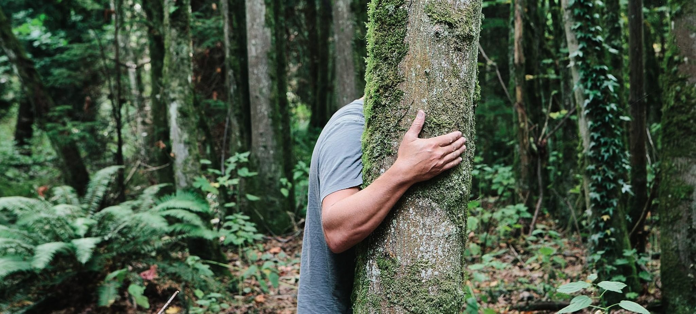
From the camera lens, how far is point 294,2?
1641 cm

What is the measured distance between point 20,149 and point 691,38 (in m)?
17.2

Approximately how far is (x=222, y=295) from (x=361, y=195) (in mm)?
4507

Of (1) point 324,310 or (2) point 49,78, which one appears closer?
(1) point 324,310

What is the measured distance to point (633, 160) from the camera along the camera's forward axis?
6625 mm

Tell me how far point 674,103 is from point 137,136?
13567 mm

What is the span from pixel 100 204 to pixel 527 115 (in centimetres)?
831

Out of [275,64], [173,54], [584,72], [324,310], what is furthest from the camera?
[275,64]

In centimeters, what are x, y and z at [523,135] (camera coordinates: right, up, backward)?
(308, 38, -861)

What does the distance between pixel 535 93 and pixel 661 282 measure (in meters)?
5.57

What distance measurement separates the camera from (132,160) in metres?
13.4

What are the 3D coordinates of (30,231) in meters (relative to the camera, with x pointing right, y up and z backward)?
(-4.31, -1.01, -6.64)

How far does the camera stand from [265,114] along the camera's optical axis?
9156mm

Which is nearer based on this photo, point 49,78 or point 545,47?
point 545,47

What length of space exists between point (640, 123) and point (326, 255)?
571cm

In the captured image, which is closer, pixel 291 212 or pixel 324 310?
pixel 324 310

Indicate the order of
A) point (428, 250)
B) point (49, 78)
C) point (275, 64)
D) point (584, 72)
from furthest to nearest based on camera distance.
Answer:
point (49, 78), point (275, 64), point (584, 72), point (428, 250)

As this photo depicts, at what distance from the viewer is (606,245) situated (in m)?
5.61

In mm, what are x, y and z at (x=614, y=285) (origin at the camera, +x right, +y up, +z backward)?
(1363, -657, -2506)

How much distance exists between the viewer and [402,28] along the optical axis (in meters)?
2.12

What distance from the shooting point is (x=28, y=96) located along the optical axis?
34.5 feet

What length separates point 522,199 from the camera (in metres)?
9.05

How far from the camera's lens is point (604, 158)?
5.68 m
